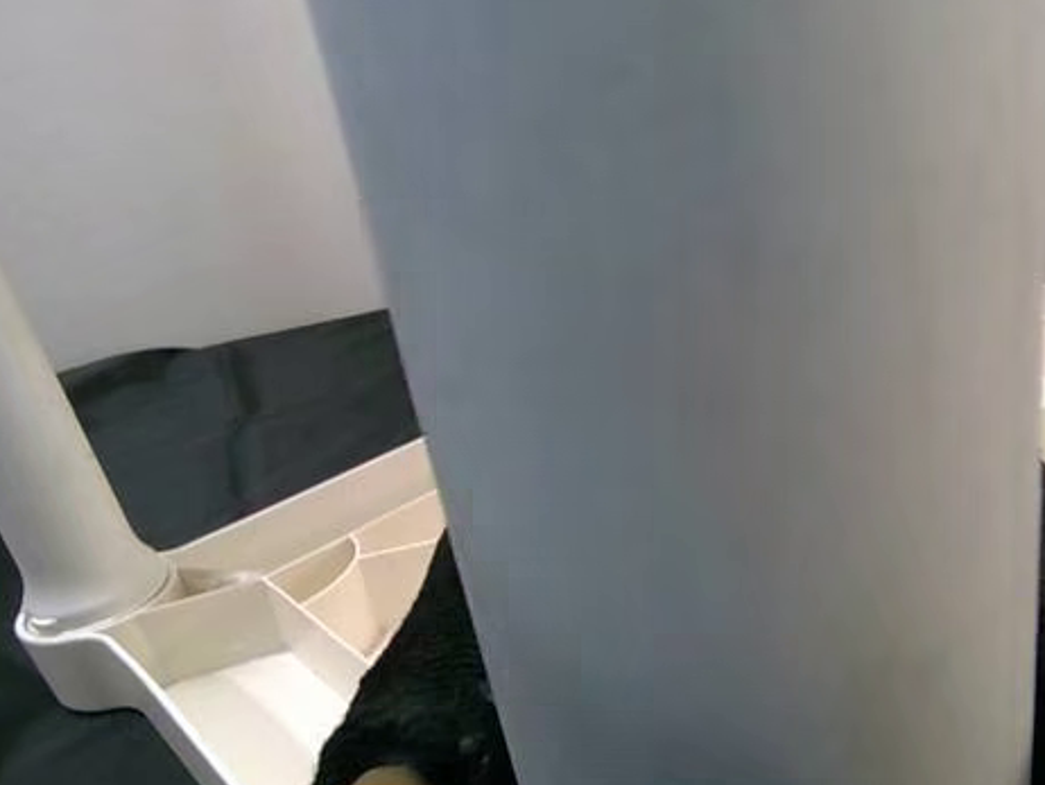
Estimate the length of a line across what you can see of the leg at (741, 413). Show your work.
True span: about 4.3 cm
Edge pixels: (422, 421), (1039, 406)
Apparent span = sqrt((1039 - 422)^2 + (421 - 406)^2) = 617 px
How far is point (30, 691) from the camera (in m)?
0.265
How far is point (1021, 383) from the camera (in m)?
0.064
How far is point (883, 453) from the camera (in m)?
0.060
